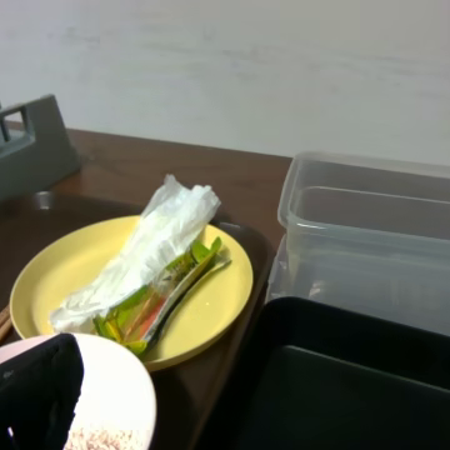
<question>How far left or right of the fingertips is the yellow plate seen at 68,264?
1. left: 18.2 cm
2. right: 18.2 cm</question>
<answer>1</answer>
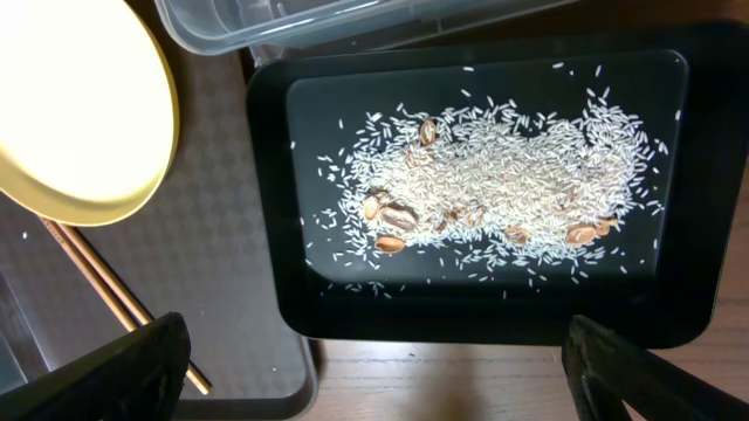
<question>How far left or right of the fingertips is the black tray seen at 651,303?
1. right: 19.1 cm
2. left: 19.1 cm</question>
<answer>1</answer>
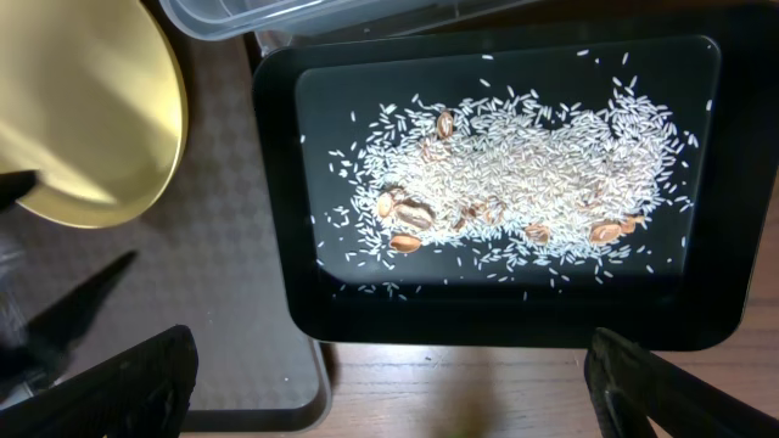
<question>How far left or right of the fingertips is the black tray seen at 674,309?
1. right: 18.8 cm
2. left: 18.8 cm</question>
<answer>1</answer>
